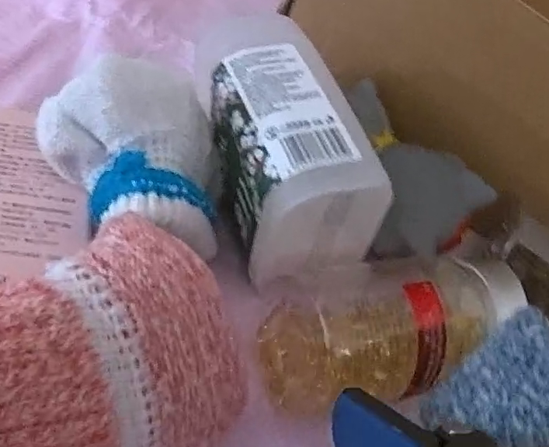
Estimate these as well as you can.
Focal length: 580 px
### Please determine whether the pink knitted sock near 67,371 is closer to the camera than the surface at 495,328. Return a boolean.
True

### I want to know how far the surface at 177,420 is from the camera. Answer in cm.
That's 13.3 cm.

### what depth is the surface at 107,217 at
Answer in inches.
5.7 in, roughly.

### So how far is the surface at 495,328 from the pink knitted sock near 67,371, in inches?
~5.3 in

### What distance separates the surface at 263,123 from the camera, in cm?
17.4 cm.

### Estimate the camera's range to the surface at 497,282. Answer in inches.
7.6 in, roughly.

